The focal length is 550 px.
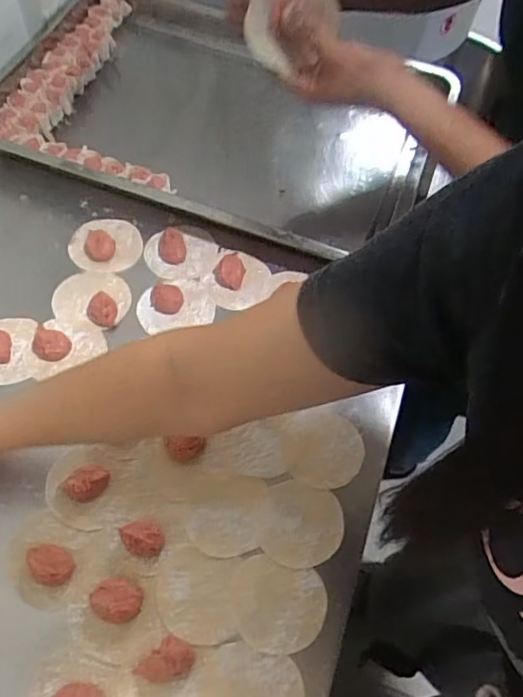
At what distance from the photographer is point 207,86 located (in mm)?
957

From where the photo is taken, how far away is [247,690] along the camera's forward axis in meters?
0.456

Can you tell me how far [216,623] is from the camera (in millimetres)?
479

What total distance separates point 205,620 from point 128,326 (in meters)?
0.309

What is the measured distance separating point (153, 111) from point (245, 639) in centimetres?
85.4

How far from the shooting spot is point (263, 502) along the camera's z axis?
53.3 cm

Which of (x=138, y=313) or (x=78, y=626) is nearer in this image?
(x=78, y=626)

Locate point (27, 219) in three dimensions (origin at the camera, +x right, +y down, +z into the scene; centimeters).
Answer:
(-29.1, -16.0, 68.3)

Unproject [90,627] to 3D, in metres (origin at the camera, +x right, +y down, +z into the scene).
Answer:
(-0.147, 0.240, 0.474)

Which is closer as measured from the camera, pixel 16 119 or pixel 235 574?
pixel 235 574

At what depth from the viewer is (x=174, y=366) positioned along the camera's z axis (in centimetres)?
35.5

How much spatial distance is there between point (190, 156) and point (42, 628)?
0.936m

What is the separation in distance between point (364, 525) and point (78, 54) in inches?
29.01

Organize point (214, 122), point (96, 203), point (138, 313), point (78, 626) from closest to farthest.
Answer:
point (78, 626), point (138, 313), point (96, 203), point (214, 122)

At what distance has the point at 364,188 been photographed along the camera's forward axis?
2.421 feet

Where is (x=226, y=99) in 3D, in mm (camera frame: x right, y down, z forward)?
(-64, -463, 1023)

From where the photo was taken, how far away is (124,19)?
86.4cm

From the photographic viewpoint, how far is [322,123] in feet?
2.500

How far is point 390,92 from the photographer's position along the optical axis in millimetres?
484

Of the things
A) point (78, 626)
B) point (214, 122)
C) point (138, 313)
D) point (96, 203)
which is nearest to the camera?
point (78, 626)

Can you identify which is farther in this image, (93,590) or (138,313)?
(138,313)

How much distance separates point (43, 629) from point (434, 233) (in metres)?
0.454

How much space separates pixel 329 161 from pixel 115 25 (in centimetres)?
42.2
